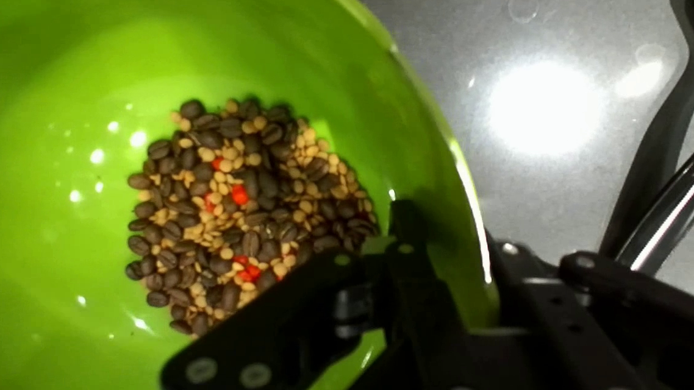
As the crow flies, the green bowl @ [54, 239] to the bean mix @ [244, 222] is 0.076 m.
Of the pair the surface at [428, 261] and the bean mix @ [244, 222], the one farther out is the bean mix @ [244, 222].
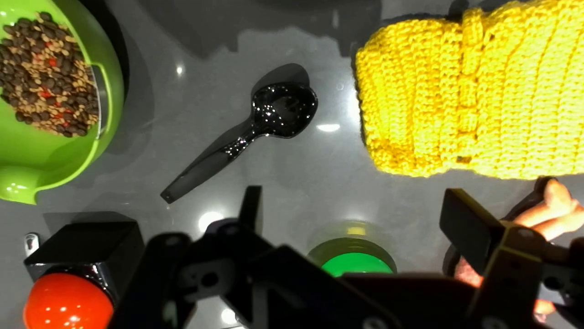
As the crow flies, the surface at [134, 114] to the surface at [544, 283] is 0.363 m.
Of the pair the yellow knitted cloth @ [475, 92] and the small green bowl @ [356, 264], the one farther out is the small green bowl.
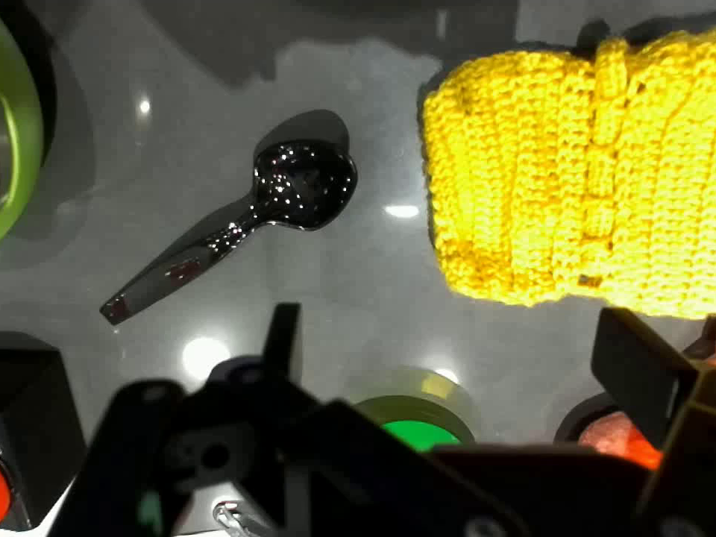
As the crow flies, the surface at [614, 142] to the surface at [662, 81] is 0.036 m.
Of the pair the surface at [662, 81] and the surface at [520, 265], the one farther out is the surface at [520, 265].
